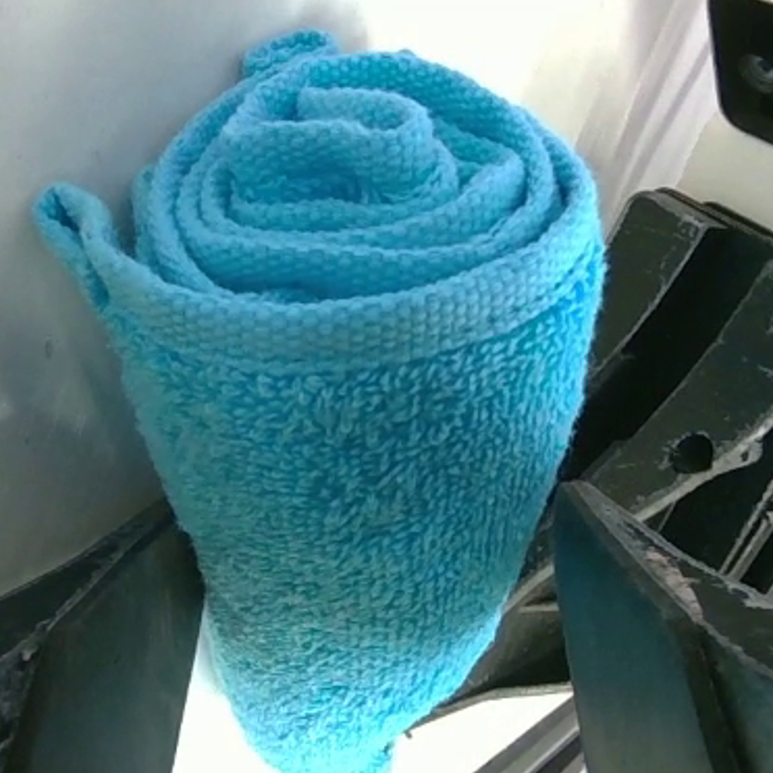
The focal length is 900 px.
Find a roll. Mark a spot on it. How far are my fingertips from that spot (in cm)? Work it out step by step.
Where the fingertips would meet: pixel (374, 502), depth ~ 14.9 cm
Roll: pixel (364, 387), depth ~ 9.4 cm
Forward = object depth - fingertip depth = 9.4 - 14.9 = -5.5 cm
Right of the fingertips ~ 0.0 cm
Down from the fingertips ~ -1.9 cm
Straight-line distance = sqrt(forward**2 + right**2 + down**2) = sqrt((-5.5)**2 + 0.0**2 + (-1.9)**2) = 5.8 cm
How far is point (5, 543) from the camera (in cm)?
12.1
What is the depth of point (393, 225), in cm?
10.0
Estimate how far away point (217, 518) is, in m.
0.113
